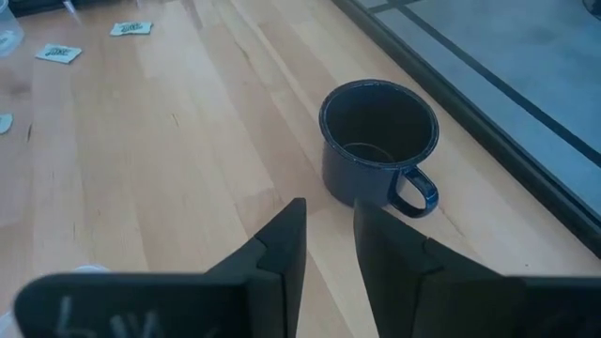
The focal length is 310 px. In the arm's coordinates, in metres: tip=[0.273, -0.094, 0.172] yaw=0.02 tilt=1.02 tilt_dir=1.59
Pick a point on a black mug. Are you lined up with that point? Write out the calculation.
Black mug: at (378, 125)
Going straight down, the gripper lands at: (315, 325)
Offset right in the image ≈ 0.071 m
Offset up in the image ≈ 0.181 m
Image right, in the arm's axes = (cos(yaw), sin(yaw)) = (cos(0.02), sin(0.02)) = (1.000, 0.020)
Image up, in the arm's axes = (-sin(yaw), cos(yaw)) = (-0.020, 1.000)
Move = offset right * image right + offset up * image up = 0.071 * (1.000, 0.020) + 0.181 * (-0.020, 1.000) = (0.067, 0.182) m
Goal = tip + move = (0.273, -0.094) + (0.067, 0.182) = (0.340, 0.088) m
Length of the move = sqrt(0.067^2 + 0.182^2) = 0.194 m
Lined up (within 0.02 m)? 0.194 >= 0.02, so no
